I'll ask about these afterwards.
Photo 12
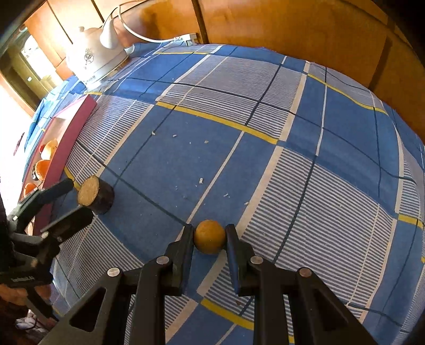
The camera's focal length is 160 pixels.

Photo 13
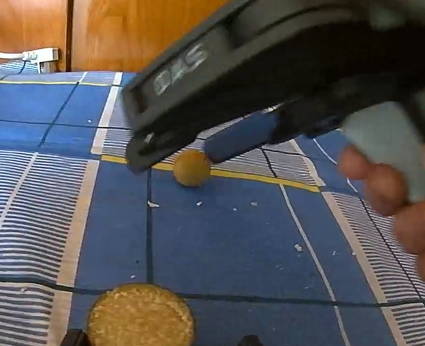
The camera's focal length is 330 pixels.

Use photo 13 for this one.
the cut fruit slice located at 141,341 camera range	8.5 cm
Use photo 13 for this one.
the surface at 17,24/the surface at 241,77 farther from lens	the surface at 17,24
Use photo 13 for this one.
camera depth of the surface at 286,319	13.7 cm
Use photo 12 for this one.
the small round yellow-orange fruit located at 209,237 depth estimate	10.4 cm
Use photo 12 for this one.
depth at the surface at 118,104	21.4 cm
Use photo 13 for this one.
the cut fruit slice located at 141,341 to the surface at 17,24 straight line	42.3 cm
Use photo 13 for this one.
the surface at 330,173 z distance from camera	28.0 cm
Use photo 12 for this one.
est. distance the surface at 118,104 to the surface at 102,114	3.4 cm
